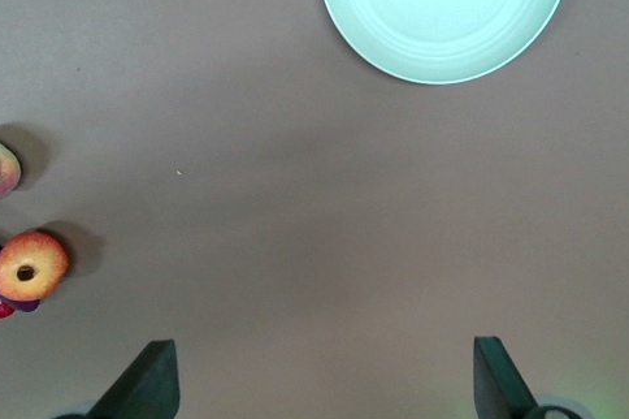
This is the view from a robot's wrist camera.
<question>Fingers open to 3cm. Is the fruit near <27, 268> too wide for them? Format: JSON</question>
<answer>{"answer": true}</answer>
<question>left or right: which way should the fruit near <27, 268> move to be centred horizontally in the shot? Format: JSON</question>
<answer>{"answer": "right"}</answer>
